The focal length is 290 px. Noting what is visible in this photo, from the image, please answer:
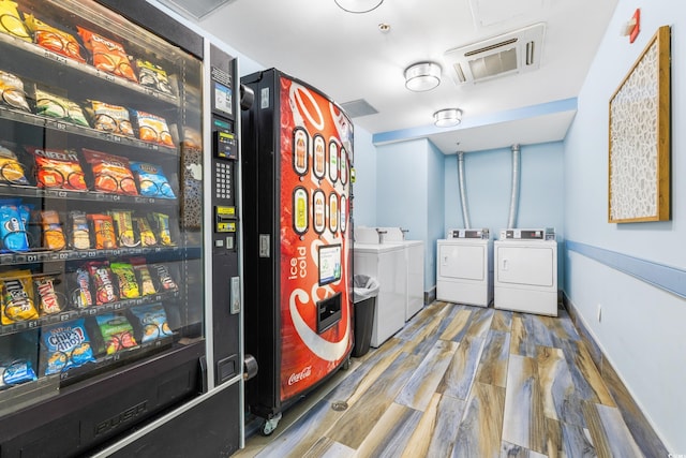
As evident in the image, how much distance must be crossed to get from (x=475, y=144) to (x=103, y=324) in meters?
4.75

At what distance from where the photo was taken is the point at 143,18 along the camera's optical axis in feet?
3.22

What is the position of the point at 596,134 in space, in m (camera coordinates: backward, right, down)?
(-2.41, 2.11, -0.78)

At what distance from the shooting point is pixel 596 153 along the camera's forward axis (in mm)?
2414

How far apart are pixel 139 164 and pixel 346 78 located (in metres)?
2.18

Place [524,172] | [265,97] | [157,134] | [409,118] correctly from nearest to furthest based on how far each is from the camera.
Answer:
[157,134] → [265,97] → [409,118] → [524,172]

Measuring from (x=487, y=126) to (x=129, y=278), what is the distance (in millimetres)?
3956

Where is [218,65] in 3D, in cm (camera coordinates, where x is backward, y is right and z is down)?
(-122, -53, -69)

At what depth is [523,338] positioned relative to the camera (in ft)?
9.48

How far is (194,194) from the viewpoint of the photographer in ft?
3.83

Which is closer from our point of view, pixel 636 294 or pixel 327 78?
pixel 636 294

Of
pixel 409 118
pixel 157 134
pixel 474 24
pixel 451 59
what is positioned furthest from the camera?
pixel 409 118

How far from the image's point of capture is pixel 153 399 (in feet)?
3.38

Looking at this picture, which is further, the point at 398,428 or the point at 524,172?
the point at 524,172

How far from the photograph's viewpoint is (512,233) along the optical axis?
412 centimetres

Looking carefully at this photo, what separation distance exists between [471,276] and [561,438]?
2.70 m

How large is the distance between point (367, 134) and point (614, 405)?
3.80m

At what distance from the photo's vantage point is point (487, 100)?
323 cm

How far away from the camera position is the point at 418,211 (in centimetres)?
424

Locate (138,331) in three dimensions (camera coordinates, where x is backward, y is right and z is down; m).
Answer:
(-1.12, -0.79, 0.40)

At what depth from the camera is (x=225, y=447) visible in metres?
1.24

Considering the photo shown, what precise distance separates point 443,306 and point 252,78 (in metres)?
3.71

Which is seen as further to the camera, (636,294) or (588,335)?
(588,335)
